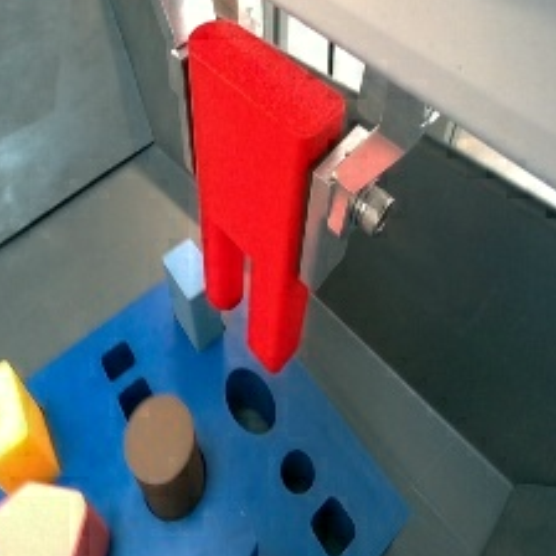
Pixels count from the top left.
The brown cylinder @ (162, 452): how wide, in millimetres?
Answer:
approximately 38 millimetres
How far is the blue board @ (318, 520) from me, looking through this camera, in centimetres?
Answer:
approximately 26.2 centimetres
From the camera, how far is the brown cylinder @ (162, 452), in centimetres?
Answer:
approximately 21.7 centimetres
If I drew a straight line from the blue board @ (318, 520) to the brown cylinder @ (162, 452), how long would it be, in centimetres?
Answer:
approximately 11.8 centimetres
